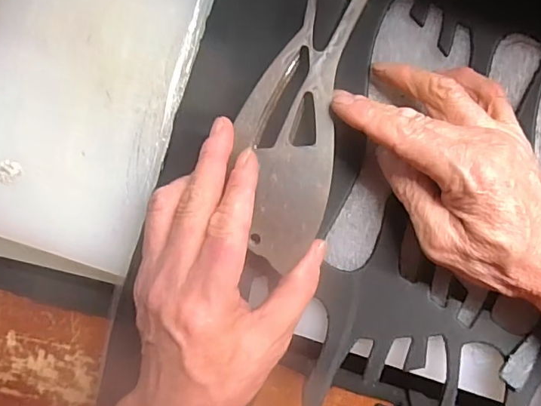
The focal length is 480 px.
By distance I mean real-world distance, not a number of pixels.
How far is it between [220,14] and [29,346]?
265 mm

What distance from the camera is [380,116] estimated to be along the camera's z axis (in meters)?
0.25

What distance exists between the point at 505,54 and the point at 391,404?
0.25 m

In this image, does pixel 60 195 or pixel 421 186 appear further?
pixel 60 195

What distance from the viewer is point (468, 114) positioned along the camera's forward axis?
0.26 m

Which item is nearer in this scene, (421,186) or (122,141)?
(421,186)

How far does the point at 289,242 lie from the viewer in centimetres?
27.2

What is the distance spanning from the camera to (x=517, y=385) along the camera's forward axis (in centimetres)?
27.4

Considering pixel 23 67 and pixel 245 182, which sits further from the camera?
pixel 23 67

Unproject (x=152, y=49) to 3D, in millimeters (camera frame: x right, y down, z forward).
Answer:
(-76, -100, 310)

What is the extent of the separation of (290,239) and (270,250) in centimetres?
1.3

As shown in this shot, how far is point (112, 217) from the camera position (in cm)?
30.6

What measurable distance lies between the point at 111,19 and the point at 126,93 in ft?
0.17

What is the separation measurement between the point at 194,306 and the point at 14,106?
7.35 inches

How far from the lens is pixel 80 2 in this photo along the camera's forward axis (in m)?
0.32

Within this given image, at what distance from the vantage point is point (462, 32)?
0.999ft

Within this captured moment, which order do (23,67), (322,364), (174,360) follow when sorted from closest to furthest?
(174,360)
(322,364)
(23,67)

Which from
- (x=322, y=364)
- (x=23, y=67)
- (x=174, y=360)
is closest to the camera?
(x=174, y=360)

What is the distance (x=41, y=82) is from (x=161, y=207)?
0.423ft

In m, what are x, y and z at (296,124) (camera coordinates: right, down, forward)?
(0.016, -0.046, 0.277)

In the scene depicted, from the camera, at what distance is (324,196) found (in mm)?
273

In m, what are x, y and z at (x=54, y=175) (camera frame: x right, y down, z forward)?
(-0.135, -0.018, 0.308)

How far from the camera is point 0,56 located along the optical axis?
0.31m
